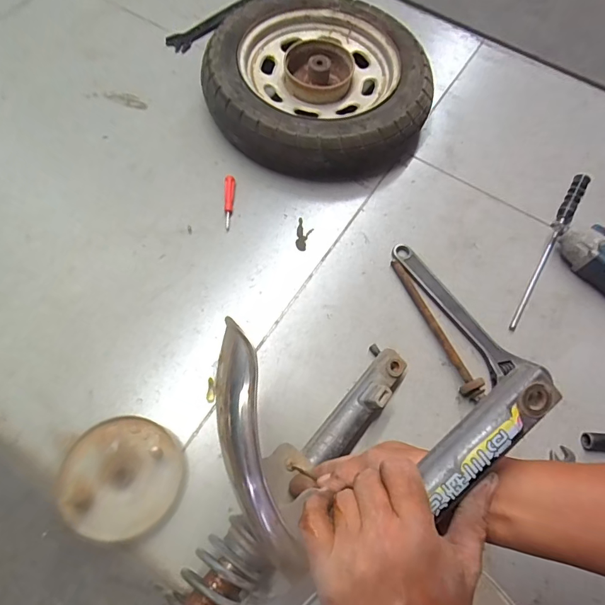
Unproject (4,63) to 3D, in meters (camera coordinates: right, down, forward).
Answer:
(-0.564, -0.452, 0.795)

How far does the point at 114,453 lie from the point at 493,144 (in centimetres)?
77.3

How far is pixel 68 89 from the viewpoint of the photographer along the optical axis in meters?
0.775

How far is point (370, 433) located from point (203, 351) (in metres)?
0.248

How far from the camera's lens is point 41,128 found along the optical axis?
729 millimetres

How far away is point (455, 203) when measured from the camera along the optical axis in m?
0.687

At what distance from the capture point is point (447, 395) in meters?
0.559

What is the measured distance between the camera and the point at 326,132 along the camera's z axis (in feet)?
2.113

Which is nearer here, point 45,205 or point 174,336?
point 174,336

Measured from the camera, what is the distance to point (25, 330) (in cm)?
57.2

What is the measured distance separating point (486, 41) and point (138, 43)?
2.363 ft

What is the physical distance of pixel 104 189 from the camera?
2.229 ft

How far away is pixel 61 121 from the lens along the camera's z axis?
0.741m

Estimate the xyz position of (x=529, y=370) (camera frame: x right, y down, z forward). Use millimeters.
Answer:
(168, 51, 307)

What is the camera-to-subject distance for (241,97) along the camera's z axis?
2.169 feet

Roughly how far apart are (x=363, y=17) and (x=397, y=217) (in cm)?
41.5

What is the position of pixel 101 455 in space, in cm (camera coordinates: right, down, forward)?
(-23.0, 17.5, 47.7)

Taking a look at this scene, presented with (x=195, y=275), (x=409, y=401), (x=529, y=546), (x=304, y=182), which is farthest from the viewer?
(x=304, y=182)

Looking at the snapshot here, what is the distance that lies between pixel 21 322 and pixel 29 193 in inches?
8.94

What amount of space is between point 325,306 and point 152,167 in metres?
0.386

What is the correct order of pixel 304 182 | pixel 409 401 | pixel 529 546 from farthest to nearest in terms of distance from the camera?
pixel 304 182, pixel 409 401, pixel 529 546

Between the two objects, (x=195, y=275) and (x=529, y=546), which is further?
(x=195, y=275)

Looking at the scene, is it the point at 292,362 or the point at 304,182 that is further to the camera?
the point at 304,182
